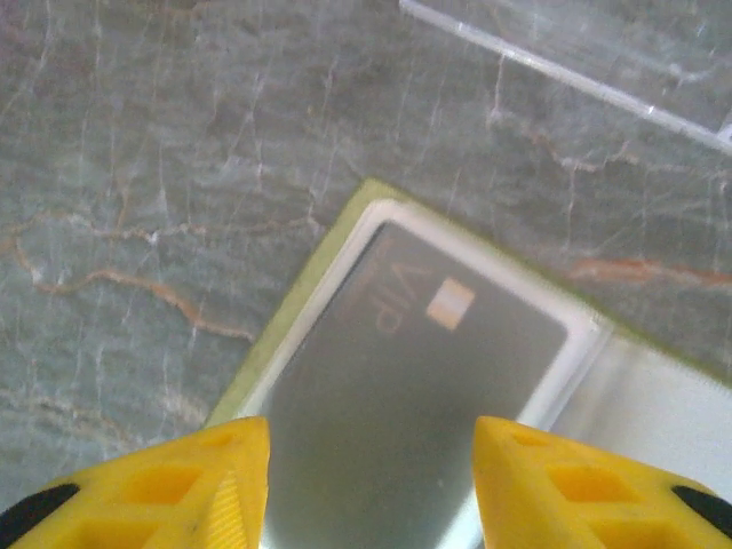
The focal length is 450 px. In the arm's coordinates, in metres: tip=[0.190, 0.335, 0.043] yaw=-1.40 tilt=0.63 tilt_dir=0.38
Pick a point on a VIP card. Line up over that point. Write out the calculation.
VIP card: at (400, 378)
Spot straight below the gripper: (384, 422)
Error right in the image ~ 0.005 m
Error up in the image ~ 0.011 m
Image right, in the arm's axes = (cos(yaw), sin(yaw)) = (cos(-1.40), sin(-1.40)) = (0.170, -0.985)
Image up, in the arm's axes = (-sin(yaw), cos(yaw)) = (0.985, 0.170)
Move = error right * image right + error up * image up = 0.005 * (0.170, -0.985) + 0.011 * (0.985, 0.170) = (0.012, -0.003) m
New position = tip + move = (0.190, 0.335) + (0.012, -0.003) = (0.202, 0.332) m
Distance to move = sqrt(0.012**2 + (-0.003)**2) = 0.012 m
Lined up before the move (within 0.02 m)? 0.012 < 0.02, so yes
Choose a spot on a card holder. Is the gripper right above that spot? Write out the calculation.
Card holder: at (286, 315)
Spot straight below the gripper: (384, 422)
Error right in the image ~ -0.028 m
Error up in the image ~ 0.027 m
Image right, in the arm's axes = (cos(yaw), sin(yaw)) = (cos(-1.40), sin(-1.40)) = (0.170, -0.985)
Image up, in the arm's axes = (-sin(yaw), cos(yaw)) = (0.985, 0.170)
Move = error right * image right + error up * image up = -0.028 * (0.170, -0.985) + 0.027 * (0.985, 0.170) = (0.022, 0.032) m
New position = tip + move = (0.190, 0.335) + (0.022, 0.032) = (0.212, 0.367) m
Distance to move = sqrt(0.022**2 + 0.032**2) = 0.039 m
Lined up (within 0.02 m)? 0.039 >= 0.02, so no
